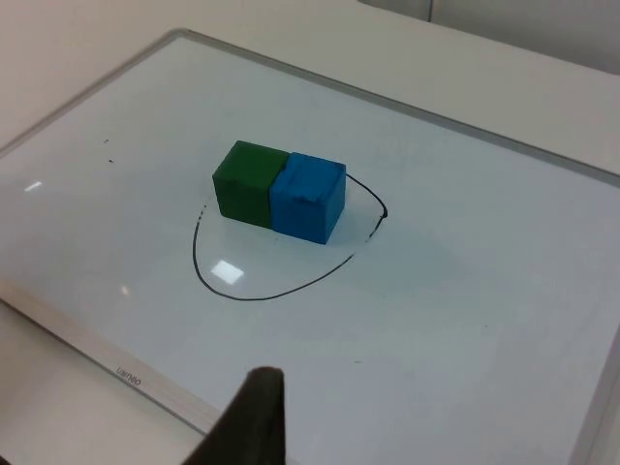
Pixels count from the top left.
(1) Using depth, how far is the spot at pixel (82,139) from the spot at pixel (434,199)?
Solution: roughly 355 mm
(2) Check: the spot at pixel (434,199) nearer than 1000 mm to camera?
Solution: Yep.
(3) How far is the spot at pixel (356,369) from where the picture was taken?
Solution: About 422 mm.
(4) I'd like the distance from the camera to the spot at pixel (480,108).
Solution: I'd estimate 631 mm.
